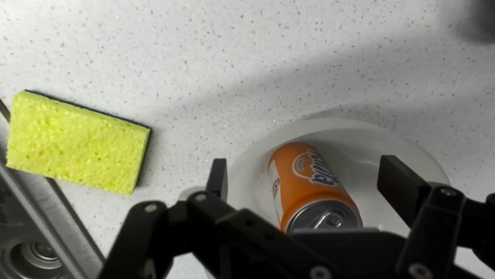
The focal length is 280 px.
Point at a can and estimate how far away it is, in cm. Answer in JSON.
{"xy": [315, 205], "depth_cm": 17.6}
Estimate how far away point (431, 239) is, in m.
0.085
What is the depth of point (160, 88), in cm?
25.5
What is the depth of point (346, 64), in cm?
25.7
